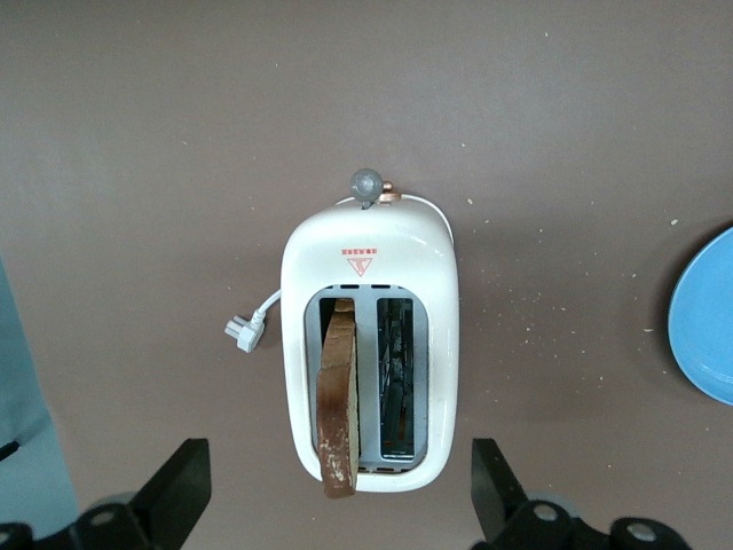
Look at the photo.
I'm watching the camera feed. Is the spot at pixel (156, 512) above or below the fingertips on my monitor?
below
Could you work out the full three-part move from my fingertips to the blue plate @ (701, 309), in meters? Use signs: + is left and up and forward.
(-0.335, 0.009, 0.271)
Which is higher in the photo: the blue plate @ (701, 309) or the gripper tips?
the blue plate @ (701, 309)
